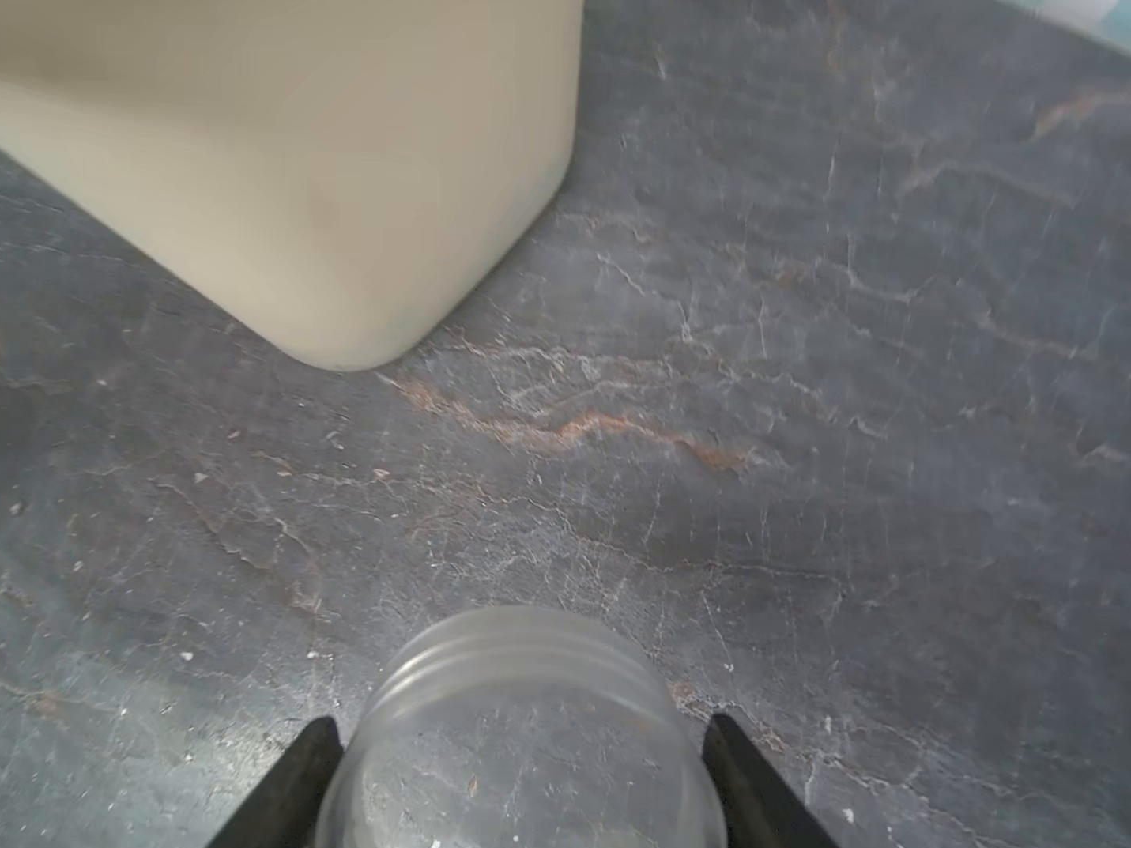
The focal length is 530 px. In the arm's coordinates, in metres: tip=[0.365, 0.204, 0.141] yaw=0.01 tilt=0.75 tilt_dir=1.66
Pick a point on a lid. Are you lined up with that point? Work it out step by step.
Lid: at (518, 820)
Going straight down, the gripper lands at: (529, 762)
Gap right in the image ~ -0.001 m
Gap up in the image ~ -0.005 m
Image right, in the arm's axes = (cos(yaw), sin(yaw)) = (cos(0.01), sin(0.01)) = (1.000, 0.010)
Image up, in the arm's axes = (-sin(yaw), cos(yaw)) = (-0.010, 1.000)
Move = gap right * image right + gap up * image up = -0.001 * (1.000, 0.010) + (-0.005) * (-0.010, 1.000) = (-0.001, -0.005) m
Target = tip + move = (0.365, 0.204) + (-0.001, -0.005) = (0.364, 0.199) m
Distance to move = sqrt((-0.001)**2 + (-0.005)**2) = 0.005 m
Lined up (within 0.02 m)? 0.005 < 0.02, so yes
